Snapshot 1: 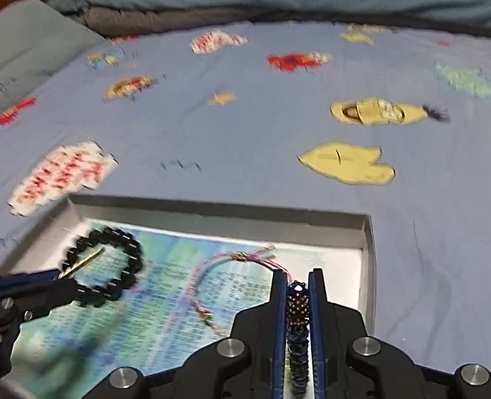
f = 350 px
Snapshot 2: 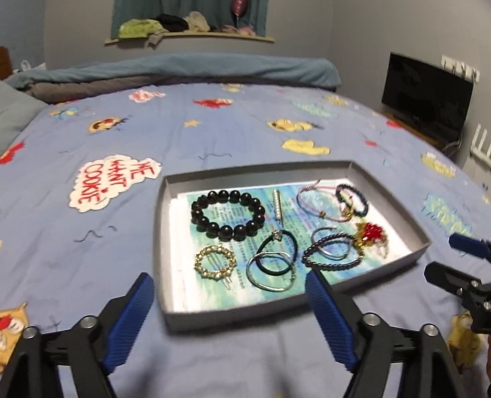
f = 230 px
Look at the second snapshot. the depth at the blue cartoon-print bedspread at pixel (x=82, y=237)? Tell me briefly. Approximately 21.9 cm.
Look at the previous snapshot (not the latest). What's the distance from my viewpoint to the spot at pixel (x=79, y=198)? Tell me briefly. About 32.2 cm from the camera.
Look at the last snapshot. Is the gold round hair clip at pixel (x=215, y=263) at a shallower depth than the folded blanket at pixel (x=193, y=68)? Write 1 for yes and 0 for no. 1
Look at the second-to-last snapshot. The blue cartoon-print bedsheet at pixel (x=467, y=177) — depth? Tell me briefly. About 29.0 cm.
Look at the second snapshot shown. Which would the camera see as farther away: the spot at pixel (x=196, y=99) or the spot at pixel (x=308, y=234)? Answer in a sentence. The spot at pixel (x=196, y=99) is the farther one.
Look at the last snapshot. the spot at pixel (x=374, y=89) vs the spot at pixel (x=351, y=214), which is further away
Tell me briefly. Looks like the spot at pixel (x=374, y=89).
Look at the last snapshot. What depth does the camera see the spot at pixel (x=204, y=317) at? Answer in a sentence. It's about 14.6 cm away.
